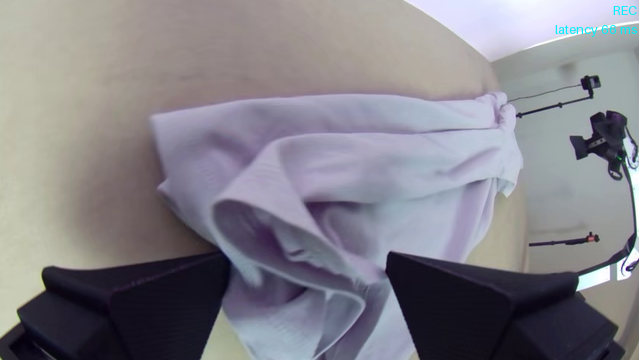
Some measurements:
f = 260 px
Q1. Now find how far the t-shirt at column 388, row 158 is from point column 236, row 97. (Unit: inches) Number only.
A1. 3.6

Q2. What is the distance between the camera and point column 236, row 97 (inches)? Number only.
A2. 4.9

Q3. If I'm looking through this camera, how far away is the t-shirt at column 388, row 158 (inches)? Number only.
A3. 5.9

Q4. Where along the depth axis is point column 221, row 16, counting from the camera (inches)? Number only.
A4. 4.8

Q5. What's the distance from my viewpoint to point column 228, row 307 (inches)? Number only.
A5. 3.6

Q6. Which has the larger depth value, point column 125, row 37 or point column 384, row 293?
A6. point column 384, row 293

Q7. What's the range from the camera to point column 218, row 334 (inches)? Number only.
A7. 3.9

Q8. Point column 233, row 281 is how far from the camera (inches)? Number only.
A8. 3.8

